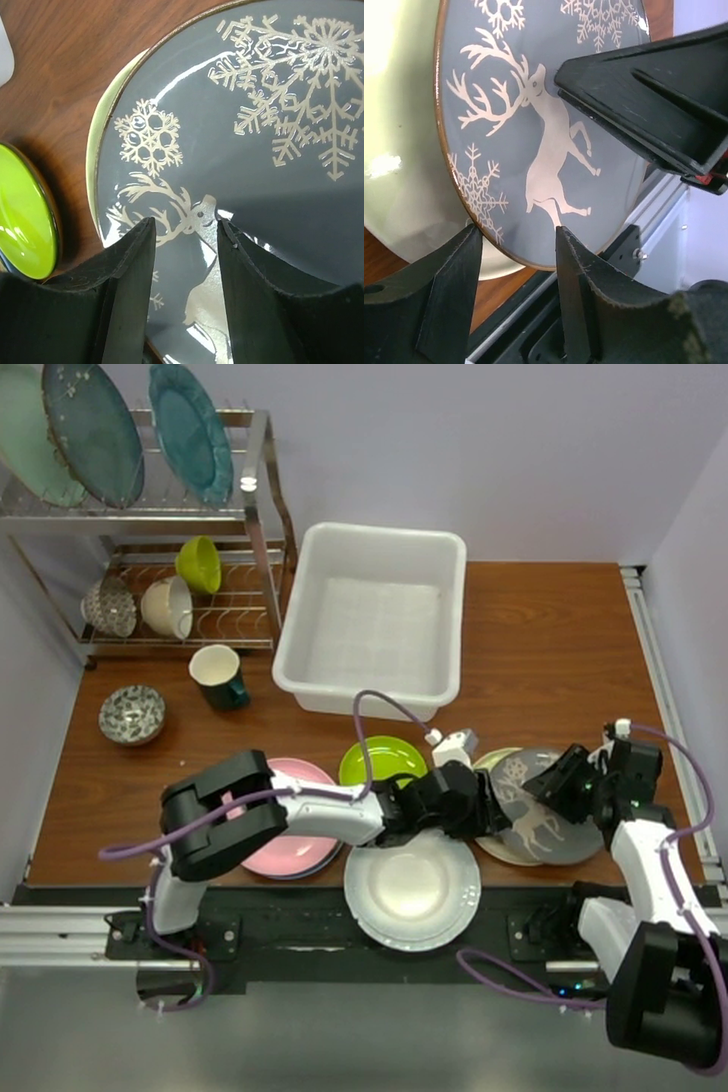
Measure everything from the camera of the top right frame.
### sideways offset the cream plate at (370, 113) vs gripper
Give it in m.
left 0.060 m

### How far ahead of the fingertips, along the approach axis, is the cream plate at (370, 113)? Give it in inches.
about 0.9 in

